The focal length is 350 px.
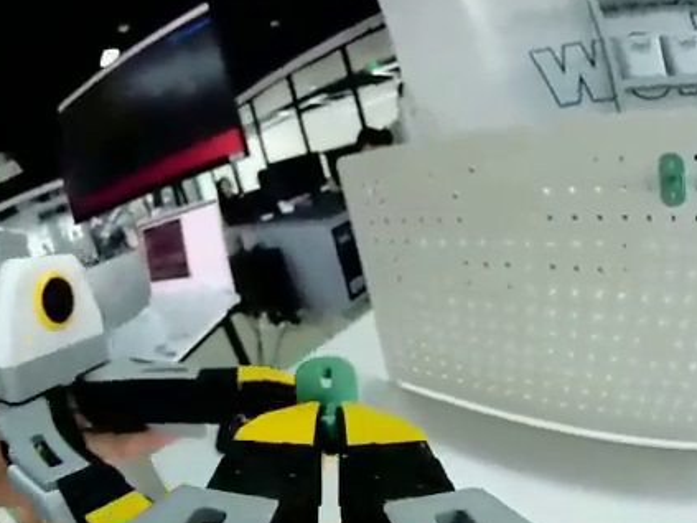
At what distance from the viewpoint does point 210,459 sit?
1.491ft

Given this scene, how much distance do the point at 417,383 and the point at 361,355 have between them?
168 millimetres

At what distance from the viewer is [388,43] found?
10.794ft

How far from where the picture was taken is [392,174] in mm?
401

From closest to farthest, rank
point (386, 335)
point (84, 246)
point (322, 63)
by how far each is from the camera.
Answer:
point (386, 335), point (322, 63), point (84, 246)

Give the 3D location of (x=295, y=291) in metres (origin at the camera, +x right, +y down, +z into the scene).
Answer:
(-0.429, 0.245, 2.834)

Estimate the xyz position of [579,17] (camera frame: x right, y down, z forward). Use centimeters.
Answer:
(170.6, -170.6, 163.2)

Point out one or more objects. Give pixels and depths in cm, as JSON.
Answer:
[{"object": "pegboard", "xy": [587, 296], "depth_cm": 28.8}, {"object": "hook assembly", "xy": [325, 383], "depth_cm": 12.8}]

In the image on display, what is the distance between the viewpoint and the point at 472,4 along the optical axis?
2047 millimetres

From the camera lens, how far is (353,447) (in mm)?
80

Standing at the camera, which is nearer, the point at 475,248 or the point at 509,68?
the point at 475,248

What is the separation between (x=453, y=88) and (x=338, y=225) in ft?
4.600

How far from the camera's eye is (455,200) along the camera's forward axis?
35.7 centimetres

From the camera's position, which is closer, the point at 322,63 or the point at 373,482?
the point at 373,482

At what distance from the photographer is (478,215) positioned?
345 millimetres

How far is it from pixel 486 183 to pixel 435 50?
8.551ft

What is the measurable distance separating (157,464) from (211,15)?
32.51 inches

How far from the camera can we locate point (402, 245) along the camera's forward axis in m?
0.435
